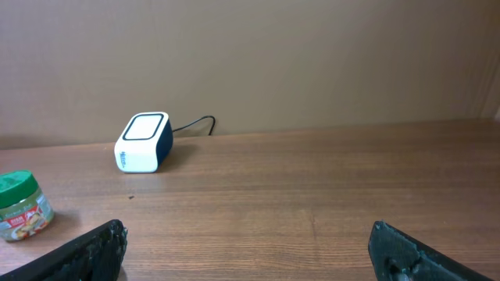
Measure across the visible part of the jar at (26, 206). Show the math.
True size: about 9.6 cm
Edge pixels: (26, 170), (26, 236)
Size in pixels = 236 - 170 = 66 px
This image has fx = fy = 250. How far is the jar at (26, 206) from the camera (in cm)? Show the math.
Depth = focal length * true size / size in pixels = 250 * 9.6 / 66 = 36.4 cm
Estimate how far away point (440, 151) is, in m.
0.49
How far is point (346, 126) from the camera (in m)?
0.63
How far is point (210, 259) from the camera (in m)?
0.31
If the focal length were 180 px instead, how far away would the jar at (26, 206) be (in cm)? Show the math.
Depth = focal length * true size / size in pixels = 180 * 9.6 / 66 = 26.2 cm
